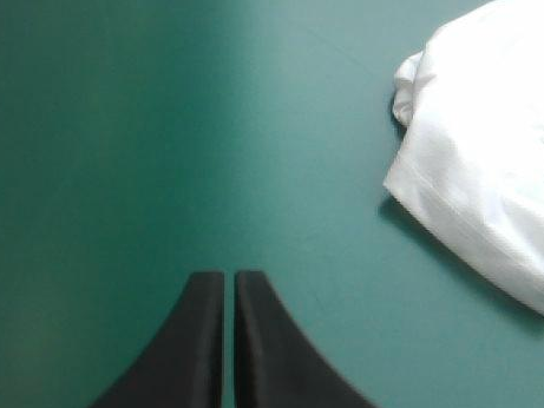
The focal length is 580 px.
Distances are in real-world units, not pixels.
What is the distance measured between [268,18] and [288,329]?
19.98 inches

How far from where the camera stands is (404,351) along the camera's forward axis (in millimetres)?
309

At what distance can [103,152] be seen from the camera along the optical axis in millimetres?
411

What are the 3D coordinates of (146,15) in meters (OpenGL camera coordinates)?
(-0.123, 0.187, -0.559)

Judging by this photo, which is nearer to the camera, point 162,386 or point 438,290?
point 162,386

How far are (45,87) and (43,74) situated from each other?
0.81 inches

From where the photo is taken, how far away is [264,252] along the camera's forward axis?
350 millimetres

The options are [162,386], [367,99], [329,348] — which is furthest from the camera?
[367,99]

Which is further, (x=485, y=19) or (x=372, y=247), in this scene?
(x=485, y=19)

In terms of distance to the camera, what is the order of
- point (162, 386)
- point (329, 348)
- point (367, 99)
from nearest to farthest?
point (162, 386) < point (329, 348) < point (367, 99)

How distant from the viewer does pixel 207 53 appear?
51.2cm

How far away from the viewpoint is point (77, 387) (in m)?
0.288

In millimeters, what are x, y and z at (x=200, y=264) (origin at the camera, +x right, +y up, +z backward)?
(-42, -35, -342)

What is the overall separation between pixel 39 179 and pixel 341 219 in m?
0.205

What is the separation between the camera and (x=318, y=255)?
351mm

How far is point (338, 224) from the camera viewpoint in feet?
1.208

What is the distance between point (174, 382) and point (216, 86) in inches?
16.34

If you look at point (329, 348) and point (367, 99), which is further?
point (367, 99)

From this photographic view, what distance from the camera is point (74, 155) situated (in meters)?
0.409

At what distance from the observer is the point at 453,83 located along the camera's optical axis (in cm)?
43.3

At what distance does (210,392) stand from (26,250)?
29.4cm

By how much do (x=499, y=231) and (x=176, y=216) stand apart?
0.188 metres

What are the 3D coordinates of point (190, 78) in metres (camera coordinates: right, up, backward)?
(-0.068, 0.106, -0.482)
